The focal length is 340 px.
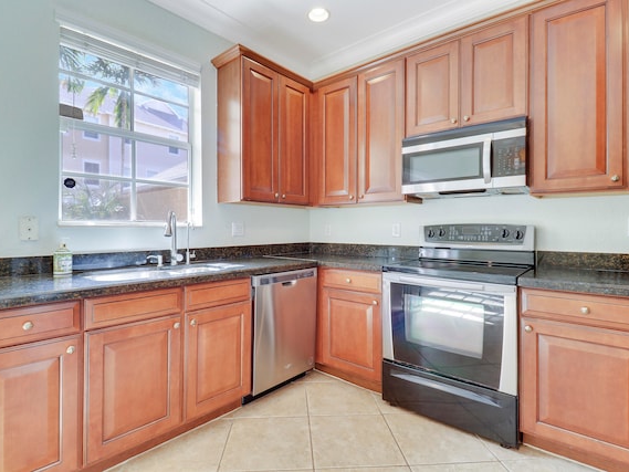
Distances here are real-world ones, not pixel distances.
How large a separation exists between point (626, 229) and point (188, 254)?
2738 mm

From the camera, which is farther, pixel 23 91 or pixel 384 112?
pixel 384 112

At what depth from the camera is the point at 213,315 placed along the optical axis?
1.96 meters

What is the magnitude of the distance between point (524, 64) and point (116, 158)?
260 centimetres

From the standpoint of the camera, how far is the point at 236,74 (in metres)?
2.47

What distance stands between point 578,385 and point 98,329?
2.29 m

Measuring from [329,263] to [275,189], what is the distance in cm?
74

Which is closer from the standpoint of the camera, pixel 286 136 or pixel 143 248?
pixel 143 248

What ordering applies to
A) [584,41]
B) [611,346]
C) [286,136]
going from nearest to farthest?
[611,346]
[584,41]
[286,136]

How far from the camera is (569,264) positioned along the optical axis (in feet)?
7.10

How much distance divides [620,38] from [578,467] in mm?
2192

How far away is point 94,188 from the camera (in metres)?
2.07

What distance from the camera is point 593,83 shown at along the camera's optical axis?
1.86 m

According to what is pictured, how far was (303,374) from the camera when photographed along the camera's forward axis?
107 inches

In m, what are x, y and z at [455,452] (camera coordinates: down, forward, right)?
(1.15, 1.82, 0.75)

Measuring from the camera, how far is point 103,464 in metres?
1.60

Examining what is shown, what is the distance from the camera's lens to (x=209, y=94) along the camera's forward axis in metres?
2.58

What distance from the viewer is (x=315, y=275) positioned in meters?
2.63

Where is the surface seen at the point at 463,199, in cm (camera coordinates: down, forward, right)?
(-28, 258, 112)

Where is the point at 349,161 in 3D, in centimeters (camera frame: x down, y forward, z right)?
(-62, 282, 29)

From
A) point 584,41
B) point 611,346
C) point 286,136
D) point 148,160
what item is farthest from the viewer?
point 286,136

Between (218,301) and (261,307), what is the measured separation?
34 centimetres

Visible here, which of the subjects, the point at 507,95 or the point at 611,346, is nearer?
the point at 611,346
